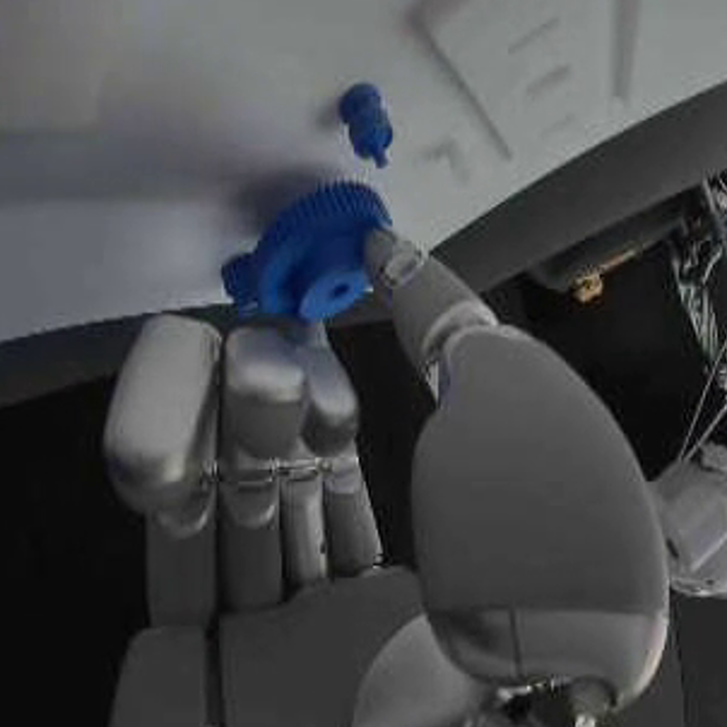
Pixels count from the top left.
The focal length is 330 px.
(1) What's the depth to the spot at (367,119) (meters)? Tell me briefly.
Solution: That's 0.086 m.
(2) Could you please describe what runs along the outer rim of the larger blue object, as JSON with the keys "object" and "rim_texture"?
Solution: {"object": "larger blue object", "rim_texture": "many fine, evenly spaced teeth"}
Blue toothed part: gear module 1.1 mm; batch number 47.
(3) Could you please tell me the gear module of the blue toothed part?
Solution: 1.1 mm
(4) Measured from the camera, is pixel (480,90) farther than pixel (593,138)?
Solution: nope
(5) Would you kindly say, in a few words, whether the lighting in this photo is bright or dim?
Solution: Rather dim
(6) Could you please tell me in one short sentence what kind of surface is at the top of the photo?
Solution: It is a pale grey surface with a dark, curved edge.
